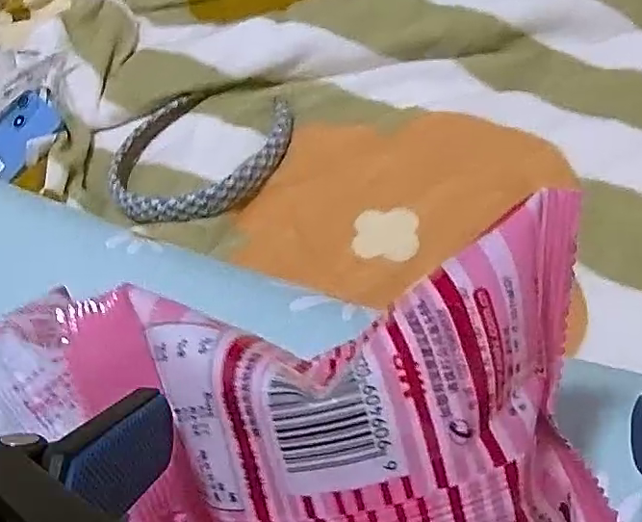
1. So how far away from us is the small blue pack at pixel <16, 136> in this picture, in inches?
About 24.0 in.
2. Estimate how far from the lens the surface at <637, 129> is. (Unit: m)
About 0.479 m.
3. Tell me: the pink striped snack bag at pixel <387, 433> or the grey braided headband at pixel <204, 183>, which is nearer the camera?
The pink striped snack bag.
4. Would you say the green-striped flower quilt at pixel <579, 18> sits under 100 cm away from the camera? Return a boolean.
True
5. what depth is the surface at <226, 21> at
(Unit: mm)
About 668 mm.
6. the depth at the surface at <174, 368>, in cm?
About 13.1 cm.
